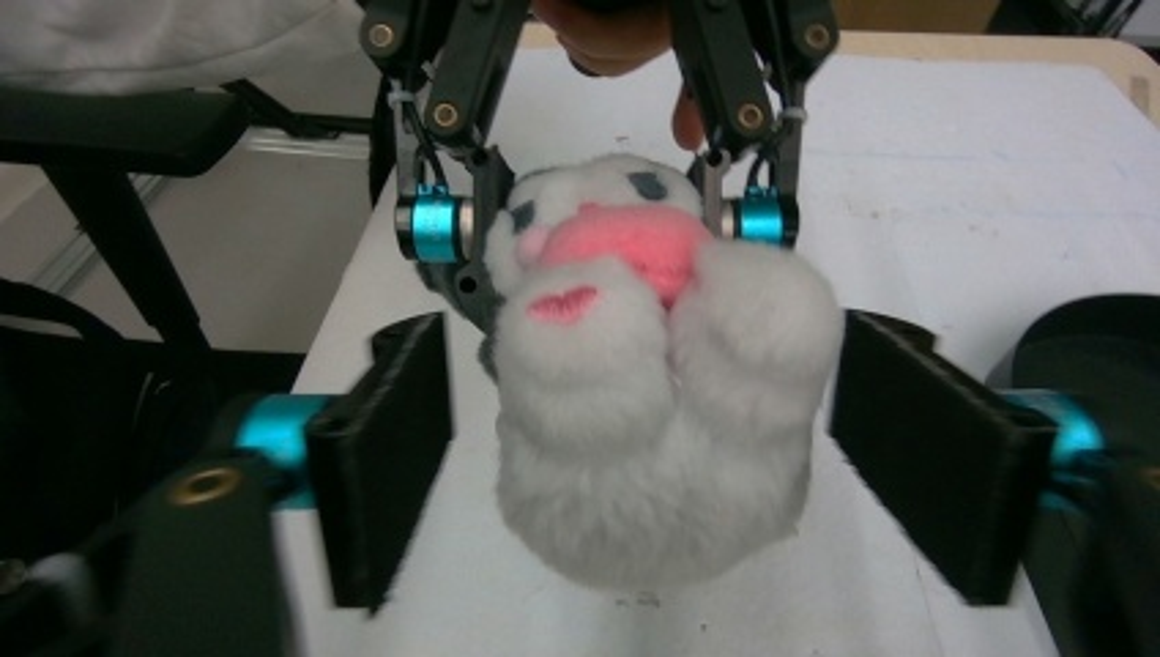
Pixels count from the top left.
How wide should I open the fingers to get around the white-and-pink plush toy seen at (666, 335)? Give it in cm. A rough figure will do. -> 4 centimetres.
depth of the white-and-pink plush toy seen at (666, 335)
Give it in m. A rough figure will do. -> 0.08 metres.
